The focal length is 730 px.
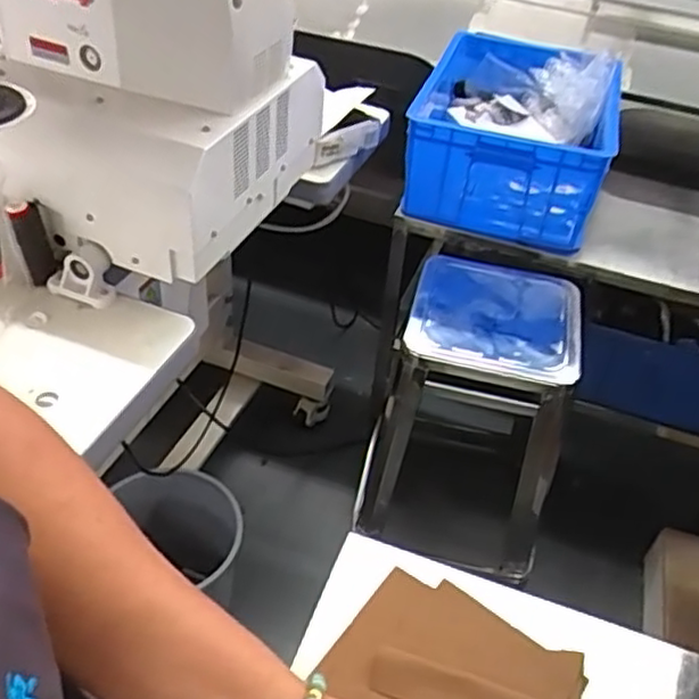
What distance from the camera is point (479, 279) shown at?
1297 millimetres

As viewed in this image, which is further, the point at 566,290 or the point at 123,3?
the point at 566,290

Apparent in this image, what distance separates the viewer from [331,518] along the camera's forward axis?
167.3 centimetres

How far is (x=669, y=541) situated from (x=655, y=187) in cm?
77.1

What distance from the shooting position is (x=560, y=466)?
5.487 ft

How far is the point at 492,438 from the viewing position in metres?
1.719

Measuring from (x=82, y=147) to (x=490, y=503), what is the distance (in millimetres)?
1138

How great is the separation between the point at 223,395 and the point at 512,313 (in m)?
0.780

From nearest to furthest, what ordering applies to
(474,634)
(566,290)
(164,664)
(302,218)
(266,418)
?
(164,664)
(474,634)
(566,290)
(302,218)
(266,418)

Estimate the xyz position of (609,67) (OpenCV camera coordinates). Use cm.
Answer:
(52.4, -56.8, 147.8)

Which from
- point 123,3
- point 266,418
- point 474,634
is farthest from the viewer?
point 266,418

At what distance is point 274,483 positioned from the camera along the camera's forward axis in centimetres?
168.8

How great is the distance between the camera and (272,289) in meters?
2.188

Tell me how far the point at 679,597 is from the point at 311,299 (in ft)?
4.089

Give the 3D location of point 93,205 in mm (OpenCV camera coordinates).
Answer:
(-319, -180, 914)

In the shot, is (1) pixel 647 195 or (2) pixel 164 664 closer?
(2) pixel 164 664

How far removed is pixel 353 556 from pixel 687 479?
40.71 inches

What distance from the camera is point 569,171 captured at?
1275mm

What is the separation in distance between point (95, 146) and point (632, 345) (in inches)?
41.67

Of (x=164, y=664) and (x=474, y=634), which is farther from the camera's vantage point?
(x=474, y=634)

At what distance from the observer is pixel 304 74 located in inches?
41.45

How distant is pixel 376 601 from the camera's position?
2.623 ft

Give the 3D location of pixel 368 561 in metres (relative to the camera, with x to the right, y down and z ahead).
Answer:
(0.021, 0.240, 0.830)
